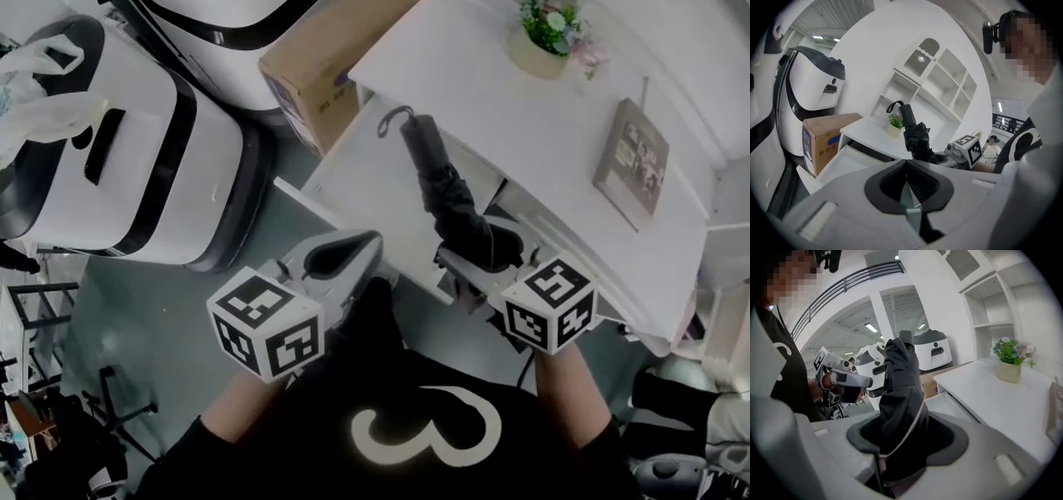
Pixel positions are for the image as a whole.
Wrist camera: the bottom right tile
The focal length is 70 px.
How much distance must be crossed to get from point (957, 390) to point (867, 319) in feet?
11.329

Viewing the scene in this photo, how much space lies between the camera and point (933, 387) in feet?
1.889

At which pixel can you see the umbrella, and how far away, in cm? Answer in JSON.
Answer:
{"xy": [902, 392], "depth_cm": 8.5}

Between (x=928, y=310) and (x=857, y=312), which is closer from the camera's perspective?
(x=928, y=310)

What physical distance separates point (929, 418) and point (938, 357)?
2.744 ft

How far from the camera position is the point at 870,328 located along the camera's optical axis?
259.3 cm

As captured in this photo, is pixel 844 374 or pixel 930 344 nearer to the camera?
pixel 844 374

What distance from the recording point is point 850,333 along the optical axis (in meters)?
2.520

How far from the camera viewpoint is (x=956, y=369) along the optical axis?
0.433 m

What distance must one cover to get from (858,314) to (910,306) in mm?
1945

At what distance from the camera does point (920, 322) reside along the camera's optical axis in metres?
3.777

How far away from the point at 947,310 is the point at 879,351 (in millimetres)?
1011

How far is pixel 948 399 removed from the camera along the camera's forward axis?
0.415m

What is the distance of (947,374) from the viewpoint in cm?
41.0

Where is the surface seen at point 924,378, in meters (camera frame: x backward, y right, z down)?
(-0.632, 0.150, 0.039)

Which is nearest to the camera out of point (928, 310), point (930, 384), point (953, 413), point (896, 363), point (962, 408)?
point (896, 363)

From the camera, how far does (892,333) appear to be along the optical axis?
131.6 cm

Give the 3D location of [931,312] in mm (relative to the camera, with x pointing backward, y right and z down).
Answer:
(-1060, 443, -1118)
